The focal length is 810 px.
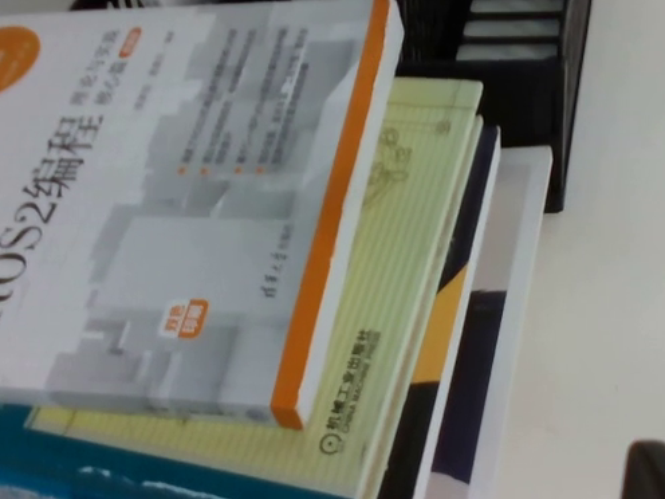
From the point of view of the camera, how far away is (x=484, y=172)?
0.33m

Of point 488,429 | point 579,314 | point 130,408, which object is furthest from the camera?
point 579,314

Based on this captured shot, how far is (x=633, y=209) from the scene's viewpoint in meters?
0.41

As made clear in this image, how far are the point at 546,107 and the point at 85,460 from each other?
24.1cm

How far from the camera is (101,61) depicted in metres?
0.35

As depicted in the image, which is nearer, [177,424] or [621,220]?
[177,424]

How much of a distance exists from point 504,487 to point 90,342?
183 millimetres

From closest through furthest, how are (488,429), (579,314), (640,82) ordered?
(488,429)
(579,314)
(640,82)

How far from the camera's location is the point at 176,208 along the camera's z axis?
0.29m

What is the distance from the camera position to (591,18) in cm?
50.8

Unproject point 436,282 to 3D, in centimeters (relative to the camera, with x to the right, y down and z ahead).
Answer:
(3.8, 1.2, 29.5)

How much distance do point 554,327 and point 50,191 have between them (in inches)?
9.03

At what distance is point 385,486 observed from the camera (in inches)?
10.23

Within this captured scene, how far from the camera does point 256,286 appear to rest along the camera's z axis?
259 millimetres

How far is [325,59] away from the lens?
31.9cm

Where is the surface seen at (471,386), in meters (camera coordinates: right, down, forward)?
(0.054, 0.054, 0.314)

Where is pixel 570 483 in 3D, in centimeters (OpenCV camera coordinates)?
(9.9, 9.8, 33.5)

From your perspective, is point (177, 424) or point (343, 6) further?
point (343, 6)

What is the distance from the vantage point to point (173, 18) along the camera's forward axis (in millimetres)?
356

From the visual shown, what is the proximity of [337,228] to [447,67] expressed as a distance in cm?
11.7

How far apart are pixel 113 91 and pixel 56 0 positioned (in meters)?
0.30

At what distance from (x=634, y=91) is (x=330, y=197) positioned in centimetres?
26.6
